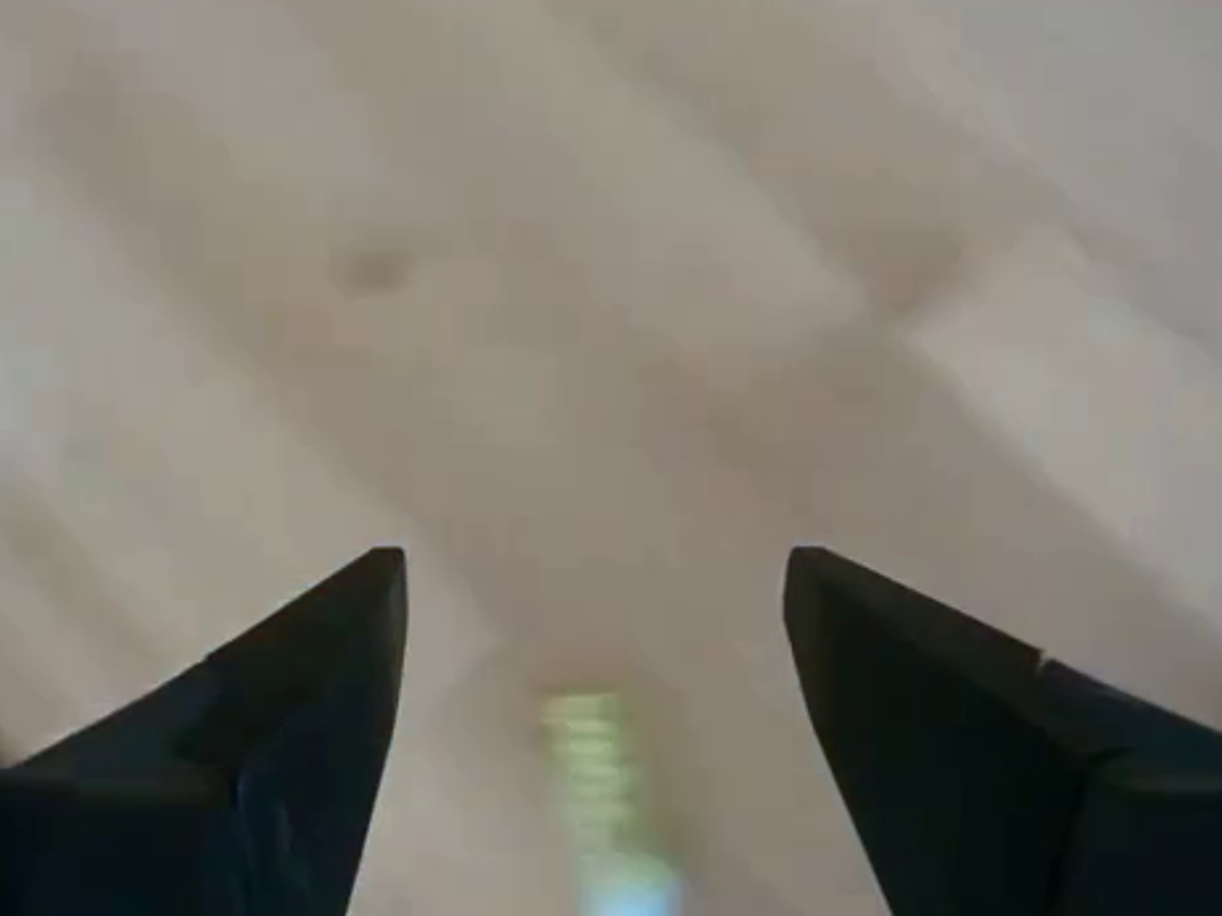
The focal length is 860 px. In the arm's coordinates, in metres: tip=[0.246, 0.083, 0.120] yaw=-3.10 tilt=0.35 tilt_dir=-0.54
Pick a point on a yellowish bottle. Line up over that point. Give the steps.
Yellowish bottle: at (595, 774)
Spot straight below the gripper: (717, 422)
Error right in the image ~ -0.033 m
Error up in the image ~ -0.111 m
Image right, in the arm's axes = (cos(yaw), sin(yaw)) = (cos(-3.10), sin(-3.10)) = (-0.999, -0.042)
Image up, in the arm's axes = (-sin(yaw), cos(yaw)) = (0.042, -0.999)
Move = error right * image right + error up * image up = -0.033 * (-0.999, -0.042) + (-0.111) * (0.042, -0.999) = (0.028, 0.112) m
Goal = tip + move = (0.246, 0.083) + (0.028, 0.112) = (0.274, 0.195) m
Distance to move = sqrt(0.028**2 + 0.112**2) = 0.115 m
Lined up before moving (within 0.02 m)? 0.115 >= 0.02, so no
